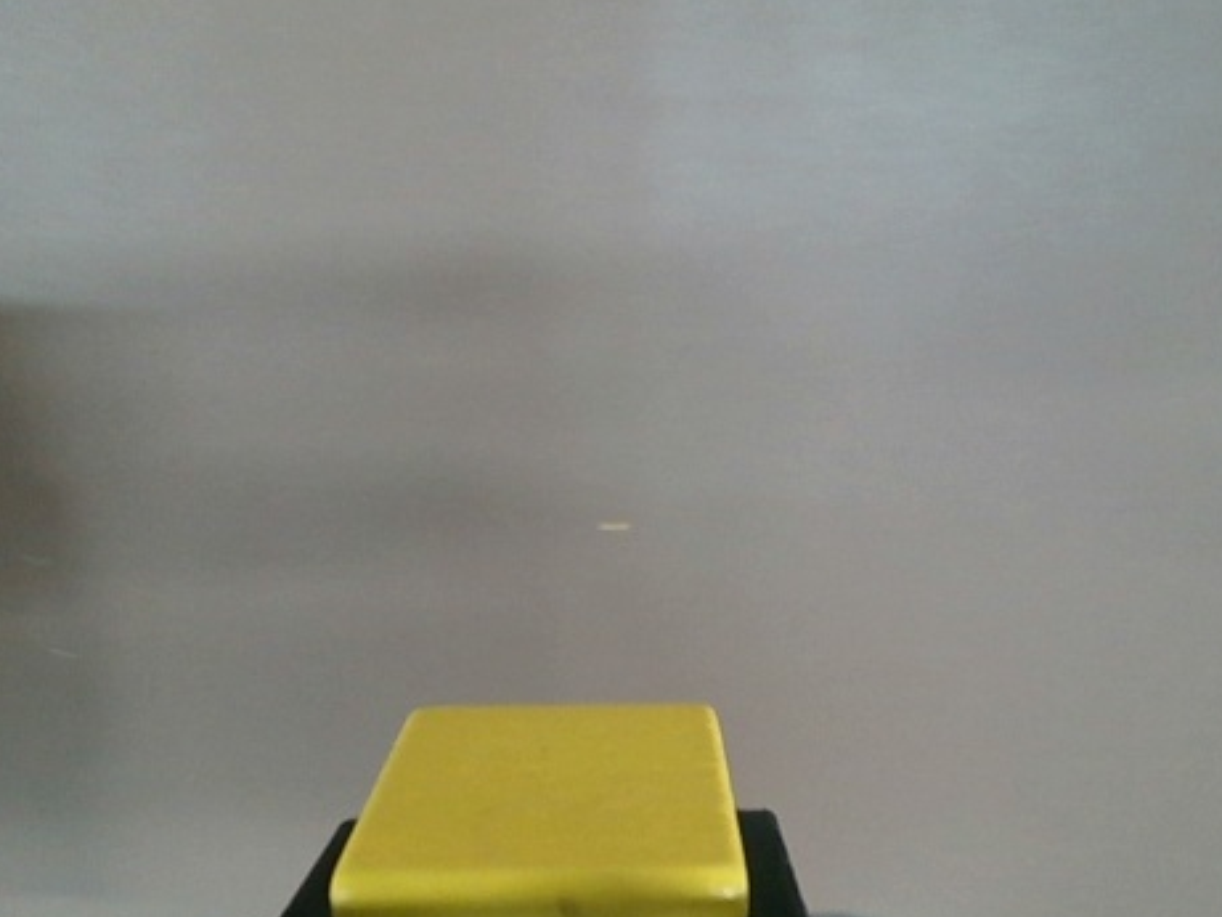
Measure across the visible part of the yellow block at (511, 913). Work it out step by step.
True size ≈ 5.0 cm
Opposite edges: (332, 913), (748, 913)
Size in the image = 748 − 332 = 416 px
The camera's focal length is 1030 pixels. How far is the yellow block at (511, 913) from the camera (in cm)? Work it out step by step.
Distance = focal length × true size ÷ size in the image = 1030 × 5.0 ÷ 416 = 12.4 cm
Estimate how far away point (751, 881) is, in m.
0.134
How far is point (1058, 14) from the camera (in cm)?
44.5
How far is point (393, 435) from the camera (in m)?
0.517
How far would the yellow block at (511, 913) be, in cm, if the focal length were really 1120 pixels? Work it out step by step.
Distance = focal length × true size ÷ size in the image = 1120 × 5.0 ÷ 416 = 13.5 cm
